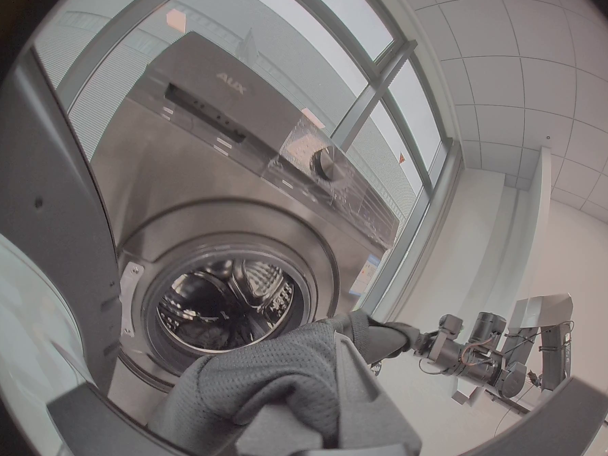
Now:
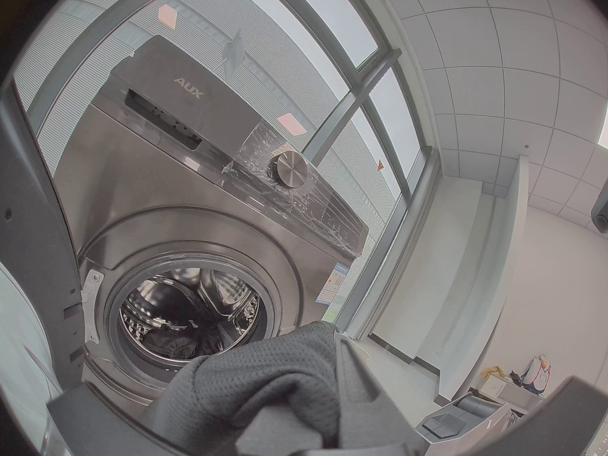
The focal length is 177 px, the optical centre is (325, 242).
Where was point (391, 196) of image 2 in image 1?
[411, 191]
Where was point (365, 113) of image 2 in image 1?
[385, 106]
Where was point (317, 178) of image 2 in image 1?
[354, 172]
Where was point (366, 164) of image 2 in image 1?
[385, 158]
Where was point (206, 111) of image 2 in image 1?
[251, 105]
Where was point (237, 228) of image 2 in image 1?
[280, 220]
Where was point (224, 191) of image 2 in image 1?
[269, 183]
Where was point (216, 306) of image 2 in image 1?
[246, 298]
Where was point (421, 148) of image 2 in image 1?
[441, 140]
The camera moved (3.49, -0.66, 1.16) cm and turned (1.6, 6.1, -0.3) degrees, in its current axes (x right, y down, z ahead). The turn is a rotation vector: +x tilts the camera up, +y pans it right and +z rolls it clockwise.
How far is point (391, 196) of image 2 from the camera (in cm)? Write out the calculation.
Same point in image 1: (411, 191)
Lens distortion: too large to triangulate
Estimated depth ≈ 210.6 cm
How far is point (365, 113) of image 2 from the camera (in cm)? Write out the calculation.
Same point in image 1: (385, 106)
Lens distortion: too large to triangulate
Estimated depth ≈ 132.9 cm
